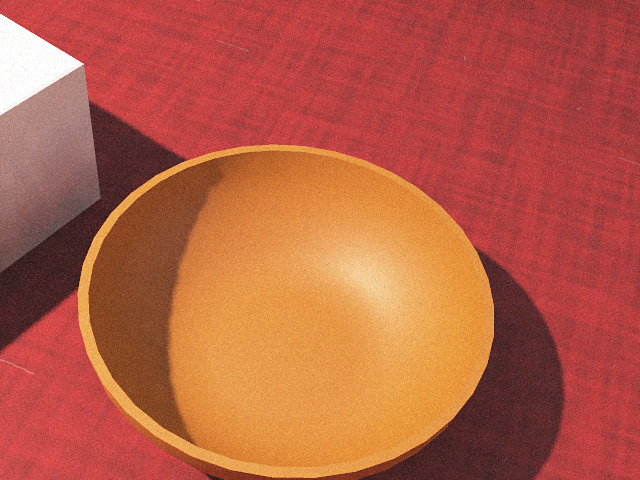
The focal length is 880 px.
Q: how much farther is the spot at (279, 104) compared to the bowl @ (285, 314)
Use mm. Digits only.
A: 79
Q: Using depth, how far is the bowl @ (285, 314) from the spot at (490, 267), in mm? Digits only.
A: 83
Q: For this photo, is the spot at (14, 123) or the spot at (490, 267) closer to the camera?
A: spot at (14, 123)
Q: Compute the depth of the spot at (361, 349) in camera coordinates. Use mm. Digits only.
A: 297
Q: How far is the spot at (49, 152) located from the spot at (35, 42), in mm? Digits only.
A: 36
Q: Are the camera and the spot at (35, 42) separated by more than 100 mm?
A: Yes.
